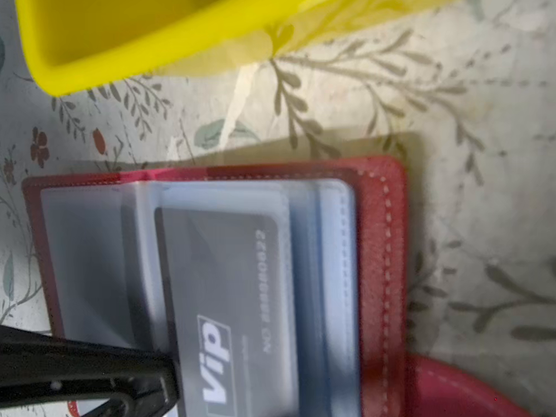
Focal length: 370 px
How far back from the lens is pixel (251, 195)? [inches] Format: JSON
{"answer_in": 3.5}
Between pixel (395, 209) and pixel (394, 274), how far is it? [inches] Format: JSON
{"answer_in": 0.5}
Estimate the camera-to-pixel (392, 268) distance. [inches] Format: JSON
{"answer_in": 3.1}
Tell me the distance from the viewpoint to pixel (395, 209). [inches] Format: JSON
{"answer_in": 3.1}
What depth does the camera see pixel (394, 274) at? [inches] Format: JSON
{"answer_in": 3.1}
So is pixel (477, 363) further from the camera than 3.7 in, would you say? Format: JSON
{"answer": false}
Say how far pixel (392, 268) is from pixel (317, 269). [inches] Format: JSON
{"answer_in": 0.7}
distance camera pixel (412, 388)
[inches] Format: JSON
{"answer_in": 3.1}
